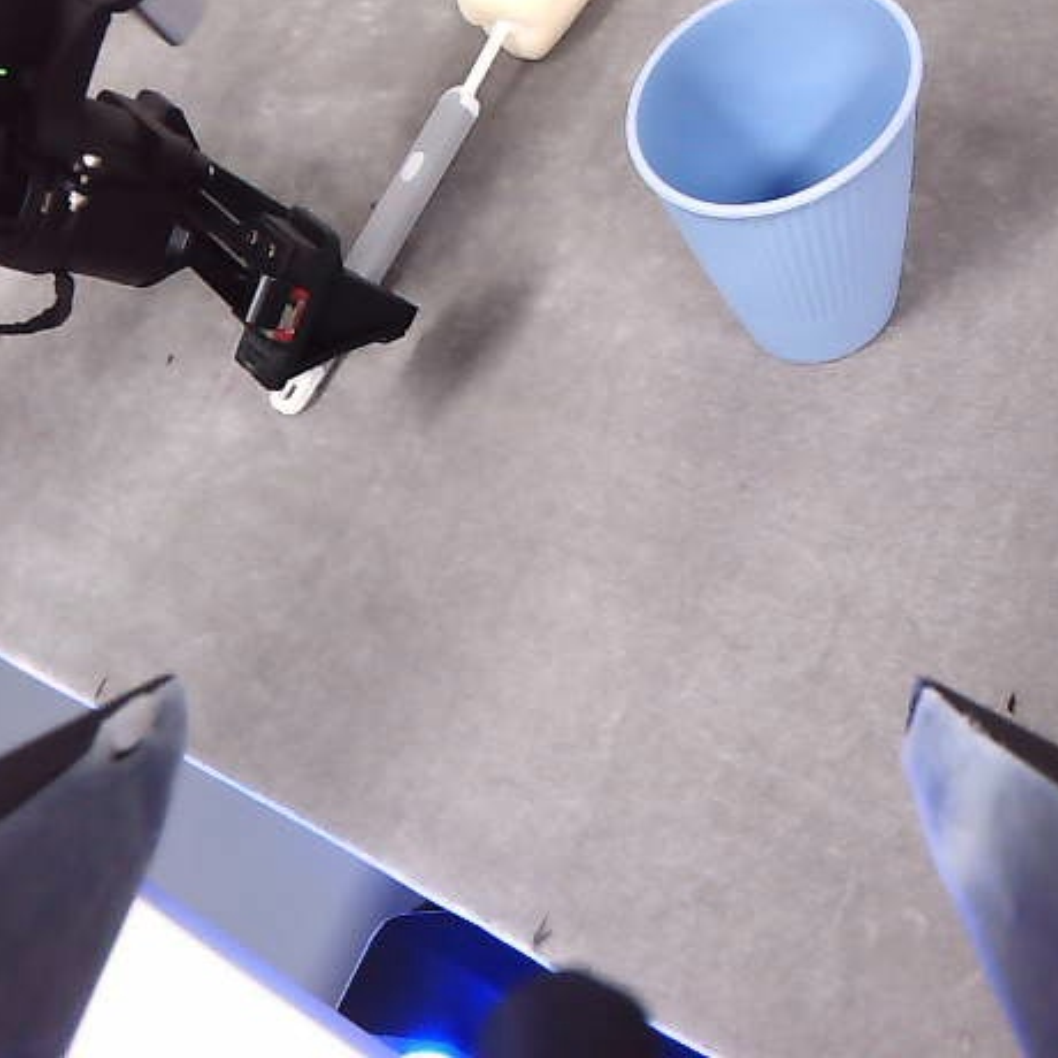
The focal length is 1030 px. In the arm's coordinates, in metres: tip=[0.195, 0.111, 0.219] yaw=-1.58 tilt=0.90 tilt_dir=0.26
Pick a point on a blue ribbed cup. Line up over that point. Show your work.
Blue ribbed cup: at (771, 120)
Where the gripper would land: (770, 901)
Offset right in the picture: about 0.033 m
Offset up in the picture: about 0.235 m
Picture right, in the arm's axes = (cos(yaw), sin(yaw)) = (cos(-1.58), sin(-1.58)) = (-0.009, -1.000)
Picture up, in the arm's axes = (-sin(yaw), cos(yaw)) = (1.000, -0.009)
Move = offset right * picture right + offset up * picture up = 0.033 * (-0.009, -1.000) + 0.235 * (1.000, -0.009) = (0.235, -0.035) m
Goal = tip + move = (0.195, 0.111) + (0.235, -0.035) = (0.430, 0.076) m
Length of the move = sqrt(0.235^2 + (-0.035)^2) = 0.238 m
Lined up before the move (within 0.02 m)? 0.238 >= 0.02, so no
